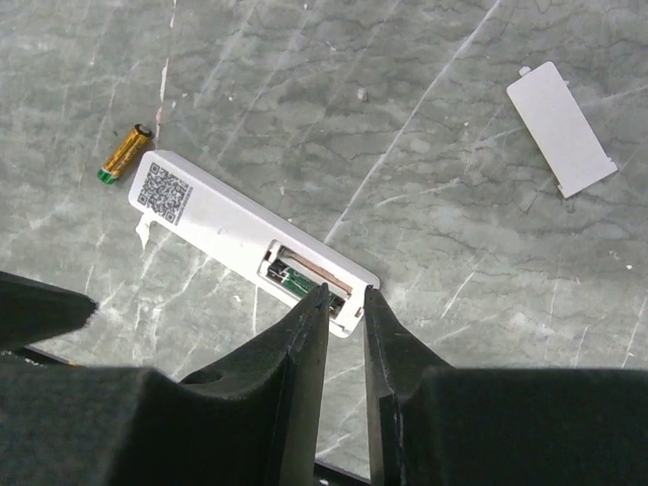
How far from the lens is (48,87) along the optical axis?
0.28 m

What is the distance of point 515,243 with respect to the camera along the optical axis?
0.719 feet

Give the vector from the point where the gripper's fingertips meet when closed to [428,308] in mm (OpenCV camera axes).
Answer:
(51, 18, 91)

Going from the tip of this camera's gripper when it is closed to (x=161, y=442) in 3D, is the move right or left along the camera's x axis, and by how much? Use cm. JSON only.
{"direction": "left", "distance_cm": 2.1}

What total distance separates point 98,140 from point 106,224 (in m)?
0.05

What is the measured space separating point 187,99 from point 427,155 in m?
0.14

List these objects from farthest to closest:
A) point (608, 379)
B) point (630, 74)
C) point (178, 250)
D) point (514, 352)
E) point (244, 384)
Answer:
point (178, 250) > point (514, 352) > point (630, 74) > point (244, 384) > point (608, 379)

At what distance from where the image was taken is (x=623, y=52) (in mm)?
188

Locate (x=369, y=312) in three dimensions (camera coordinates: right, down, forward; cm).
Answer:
(1.2, 1.8, 11.5)

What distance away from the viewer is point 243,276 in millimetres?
246

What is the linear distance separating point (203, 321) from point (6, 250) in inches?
6.12

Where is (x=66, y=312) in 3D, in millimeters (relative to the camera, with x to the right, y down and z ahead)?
(-100, 27, 179)

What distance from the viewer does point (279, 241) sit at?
236mm

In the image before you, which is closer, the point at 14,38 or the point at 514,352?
the point at 514,352

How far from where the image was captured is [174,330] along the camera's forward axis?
0.29m

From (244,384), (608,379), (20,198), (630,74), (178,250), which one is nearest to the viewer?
(608,379)

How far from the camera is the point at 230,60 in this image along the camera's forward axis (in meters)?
0.25

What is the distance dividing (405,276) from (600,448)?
0.702ft

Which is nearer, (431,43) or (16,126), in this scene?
(431,43)

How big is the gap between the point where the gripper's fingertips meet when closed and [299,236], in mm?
93

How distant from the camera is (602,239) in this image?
0.677 ft

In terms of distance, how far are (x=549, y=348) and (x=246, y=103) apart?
0.21 meters

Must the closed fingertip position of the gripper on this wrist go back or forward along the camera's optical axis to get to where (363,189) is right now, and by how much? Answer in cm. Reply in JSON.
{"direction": "forward", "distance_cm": 8.9}

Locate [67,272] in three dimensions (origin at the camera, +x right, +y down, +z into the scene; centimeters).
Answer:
(-17.3, 2.0, 31.2)

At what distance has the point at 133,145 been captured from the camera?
10.47 inches

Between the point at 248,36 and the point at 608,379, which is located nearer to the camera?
the point at 608,379

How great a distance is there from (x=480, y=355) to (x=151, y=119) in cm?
23.4
